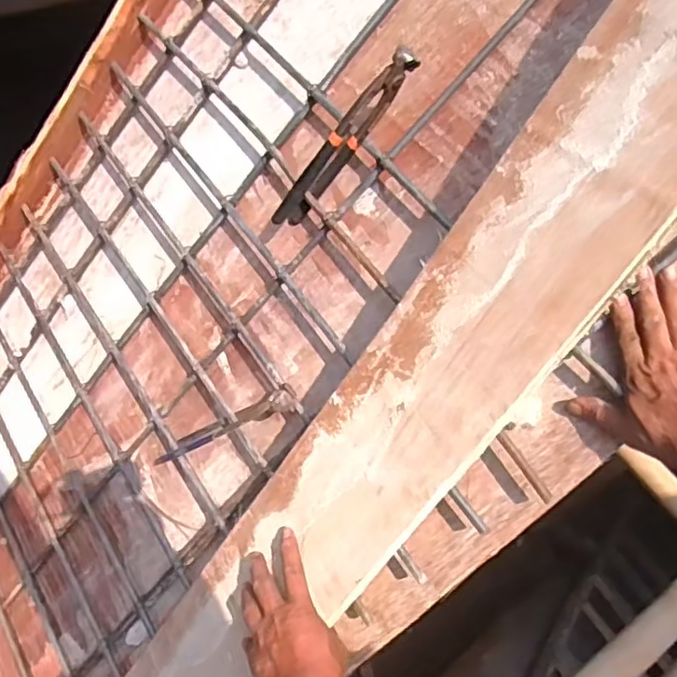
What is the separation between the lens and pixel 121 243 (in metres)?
0.880

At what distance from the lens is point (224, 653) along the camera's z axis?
0.649 m

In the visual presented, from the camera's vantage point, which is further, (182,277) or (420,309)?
(182,277)

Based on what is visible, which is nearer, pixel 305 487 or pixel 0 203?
pixel 305 487

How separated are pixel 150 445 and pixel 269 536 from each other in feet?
0.934

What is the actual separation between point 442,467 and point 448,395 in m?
0.059

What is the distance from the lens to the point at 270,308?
0.750 metres

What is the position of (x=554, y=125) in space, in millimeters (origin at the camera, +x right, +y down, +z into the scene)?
(169, -167, 490)

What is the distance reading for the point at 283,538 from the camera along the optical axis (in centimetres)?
60.8

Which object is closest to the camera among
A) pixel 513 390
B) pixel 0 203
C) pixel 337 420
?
pixel 513 390

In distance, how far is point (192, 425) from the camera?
798 millimetres

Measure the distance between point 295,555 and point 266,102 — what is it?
1.752 feet

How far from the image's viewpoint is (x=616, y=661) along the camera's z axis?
1.364 m

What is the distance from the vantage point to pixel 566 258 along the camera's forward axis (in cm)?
46.8

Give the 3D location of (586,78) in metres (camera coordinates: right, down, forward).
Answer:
(0.189, -0.199, 0.478)

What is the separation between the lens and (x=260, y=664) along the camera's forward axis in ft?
1.775

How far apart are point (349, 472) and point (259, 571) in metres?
0.138

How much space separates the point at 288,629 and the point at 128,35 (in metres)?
0.803

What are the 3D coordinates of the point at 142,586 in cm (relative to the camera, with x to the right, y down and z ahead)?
(-26.1, 32.9, 83.0)

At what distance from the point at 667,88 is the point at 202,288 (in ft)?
1.827

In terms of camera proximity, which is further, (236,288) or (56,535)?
(56,535)

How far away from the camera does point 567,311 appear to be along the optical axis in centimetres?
45.9

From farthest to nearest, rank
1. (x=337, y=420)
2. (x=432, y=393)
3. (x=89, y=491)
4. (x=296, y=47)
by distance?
(x=89, y=491) → (x=296, y=47) → (x=337, y=420) → (x=432, y=393)
